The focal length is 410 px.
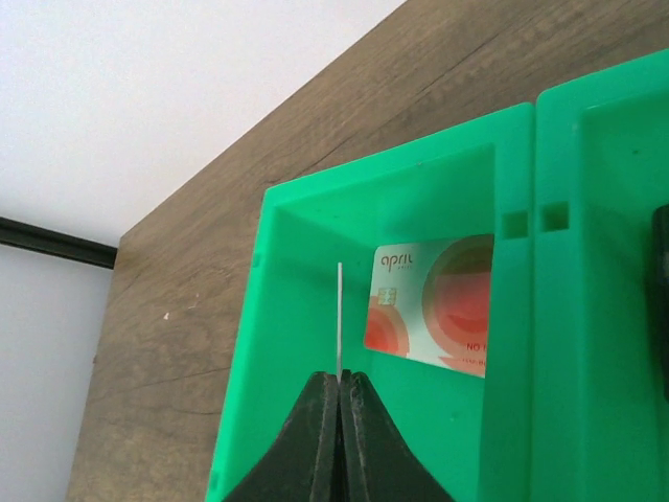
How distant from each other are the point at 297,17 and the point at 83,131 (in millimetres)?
256

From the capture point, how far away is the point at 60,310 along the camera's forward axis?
23.58 inches

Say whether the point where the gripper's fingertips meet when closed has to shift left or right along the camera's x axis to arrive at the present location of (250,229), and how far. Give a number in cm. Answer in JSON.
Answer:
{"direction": "left", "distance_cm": 7.2}

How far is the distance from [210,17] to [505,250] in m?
0.295

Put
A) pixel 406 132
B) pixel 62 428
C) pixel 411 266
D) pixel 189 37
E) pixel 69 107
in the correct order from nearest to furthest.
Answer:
pixel 411 266
pixel 406 132
pixel 189 37
pixel 69 107
pixel 62 428

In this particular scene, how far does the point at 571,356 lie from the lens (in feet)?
0.270

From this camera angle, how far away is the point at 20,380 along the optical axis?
54.2 centimetres

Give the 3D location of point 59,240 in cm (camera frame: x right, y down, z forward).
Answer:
(-41.2, -1.6, 60.9)

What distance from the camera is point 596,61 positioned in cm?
17.6

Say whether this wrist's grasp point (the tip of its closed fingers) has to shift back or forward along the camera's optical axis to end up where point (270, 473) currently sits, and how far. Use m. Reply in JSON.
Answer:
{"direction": "back", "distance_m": 0.041}

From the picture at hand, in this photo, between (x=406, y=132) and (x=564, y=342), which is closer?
(x=564, y=342)

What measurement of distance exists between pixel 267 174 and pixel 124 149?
19.0 centimetres

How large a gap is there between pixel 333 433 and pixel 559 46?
20.6 cm

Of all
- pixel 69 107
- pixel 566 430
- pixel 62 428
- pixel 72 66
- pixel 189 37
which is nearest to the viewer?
pixel 566 430

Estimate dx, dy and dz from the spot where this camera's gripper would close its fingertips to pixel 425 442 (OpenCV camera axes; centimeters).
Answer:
(4.0, 5.0, 8.4)

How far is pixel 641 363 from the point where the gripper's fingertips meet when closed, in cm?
8.9

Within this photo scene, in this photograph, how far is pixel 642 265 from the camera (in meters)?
0.125

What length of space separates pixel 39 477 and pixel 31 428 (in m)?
0.062

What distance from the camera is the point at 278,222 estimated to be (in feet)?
0.600

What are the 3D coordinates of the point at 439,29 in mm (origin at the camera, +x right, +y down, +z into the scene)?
(67, -137, 252)

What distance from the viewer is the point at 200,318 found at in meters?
0.371

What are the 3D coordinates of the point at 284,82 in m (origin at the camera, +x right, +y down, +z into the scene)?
(-0.042, -0.148, 0.356)

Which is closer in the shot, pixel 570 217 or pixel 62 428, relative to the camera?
pixel 570 217

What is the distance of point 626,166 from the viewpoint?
11.0 centimetres

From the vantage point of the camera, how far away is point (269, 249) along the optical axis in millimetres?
179

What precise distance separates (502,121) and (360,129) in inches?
7.08

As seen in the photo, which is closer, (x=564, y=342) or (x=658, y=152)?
(x=564, y=342)
